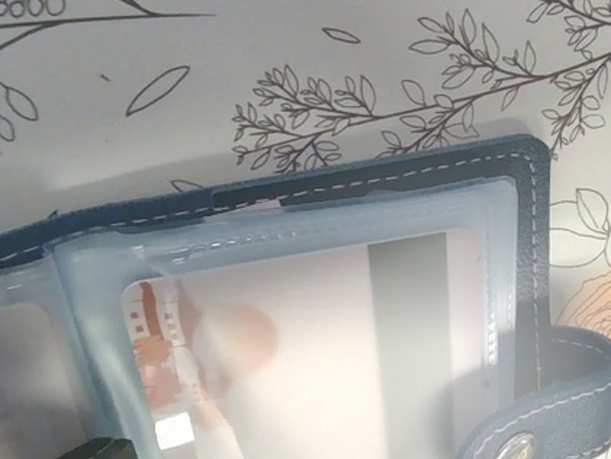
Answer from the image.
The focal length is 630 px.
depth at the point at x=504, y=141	107 millimetres
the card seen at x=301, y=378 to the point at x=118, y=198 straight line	39 millimetres
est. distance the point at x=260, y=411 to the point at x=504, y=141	61 millimetres
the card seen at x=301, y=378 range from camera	102 millimetres
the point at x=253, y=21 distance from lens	95 millimetres
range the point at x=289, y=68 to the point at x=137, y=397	55 millimetres
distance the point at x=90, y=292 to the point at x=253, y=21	45 millimetres
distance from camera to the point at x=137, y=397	100 millimetres
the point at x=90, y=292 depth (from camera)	95 millimetres
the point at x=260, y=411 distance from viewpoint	103 millimetres
